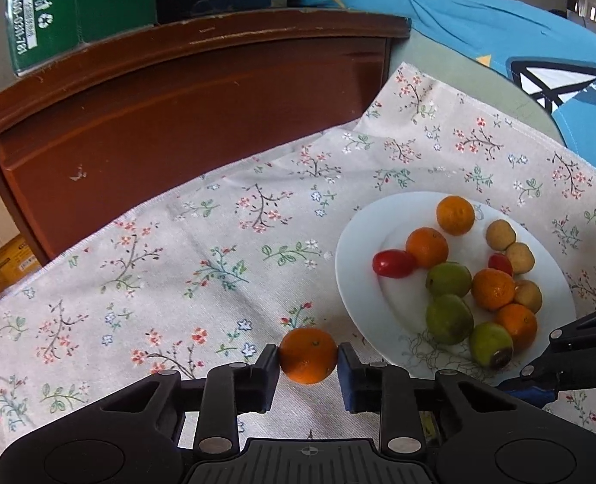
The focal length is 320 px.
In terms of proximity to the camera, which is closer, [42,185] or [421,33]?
[42,185]

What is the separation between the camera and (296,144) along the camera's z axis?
0.361 metres

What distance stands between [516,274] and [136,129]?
341mm

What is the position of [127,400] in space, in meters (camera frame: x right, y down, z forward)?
(-0.050, 0.044, 0.076)

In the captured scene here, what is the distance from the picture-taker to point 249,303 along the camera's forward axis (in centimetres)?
21.7

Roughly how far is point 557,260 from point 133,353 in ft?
1.250

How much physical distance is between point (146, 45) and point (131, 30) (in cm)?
1.9

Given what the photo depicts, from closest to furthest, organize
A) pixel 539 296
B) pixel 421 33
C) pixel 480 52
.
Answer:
pixel 539 296
pixel 480 52
pixel 421 33

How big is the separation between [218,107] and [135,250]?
0.486ft

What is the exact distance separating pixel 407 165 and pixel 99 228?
33.6 centimetres

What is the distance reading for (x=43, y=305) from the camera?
8.13 inches

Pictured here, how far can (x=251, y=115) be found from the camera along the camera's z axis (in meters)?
0.305

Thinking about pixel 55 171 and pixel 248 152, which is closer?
pixel 55 171

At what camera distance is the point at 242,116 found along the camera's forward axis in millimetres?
301

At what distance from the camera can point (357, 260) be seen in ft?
0.757

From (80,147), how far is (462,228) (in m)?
0.325

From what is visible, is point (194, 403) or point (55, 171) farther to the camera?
point (55, 171)

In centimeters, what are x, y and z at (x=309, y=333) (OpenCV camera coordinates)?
(0.5, 4.3, 14.8)

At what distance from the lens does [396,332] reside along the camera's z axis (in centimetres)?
18.6

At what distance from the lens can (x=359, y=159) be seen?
0.354 meters

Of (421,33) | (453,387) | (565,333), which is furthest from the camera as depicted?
(421,33)

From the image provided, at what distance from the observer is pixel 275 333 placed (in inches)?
7.91

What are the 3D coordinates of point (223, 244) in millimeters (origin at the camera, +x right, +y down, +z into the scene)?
(-61, 1, 258)
